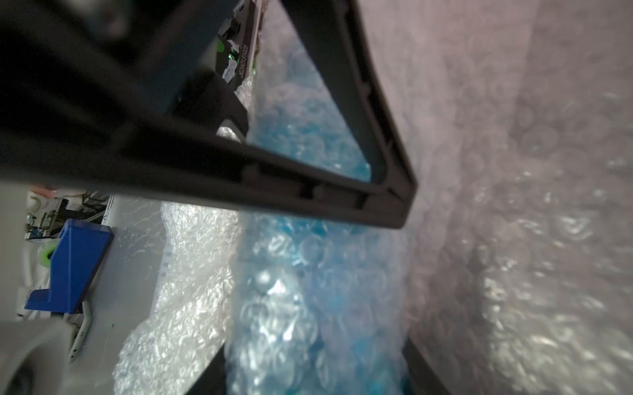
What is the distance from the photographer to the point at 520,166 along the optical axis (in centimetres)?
8.7

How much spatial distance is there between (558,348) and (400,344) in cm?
5.0

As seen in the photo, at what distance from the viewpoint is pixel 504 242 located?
8.5cm

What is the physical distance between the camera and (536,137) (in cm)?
8.6

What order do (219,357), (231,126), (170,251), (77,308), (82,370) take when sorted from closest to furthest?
(219,357) < (231,126) < (170,251) < (82,370) < (77,308)

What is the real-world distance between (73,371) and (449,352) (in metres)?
0.61

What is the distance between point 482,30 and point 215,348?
24.2 cm

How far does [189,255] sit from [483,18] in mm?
280

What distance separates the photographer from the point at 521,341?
0.249ft

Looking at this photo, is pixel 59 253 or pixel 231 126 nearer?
pixel 231 126

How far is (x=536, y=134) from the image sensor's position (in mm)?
86

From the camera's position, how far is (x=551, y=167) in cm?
8.1

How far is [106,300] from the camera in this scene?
1.231 ft

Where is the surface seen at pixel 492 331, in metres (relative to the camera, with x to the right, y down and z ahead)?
(0.065, 0.046, 0.081)

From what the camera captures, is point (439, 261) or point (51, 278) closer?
point (439, 261)

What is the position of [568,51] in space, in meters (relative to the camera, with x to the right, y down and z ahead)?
(0.099, -0.053, 0.086)

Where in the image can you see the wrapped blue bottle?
(308, 274)

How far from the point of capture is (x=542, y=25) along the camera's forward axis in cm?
9.3
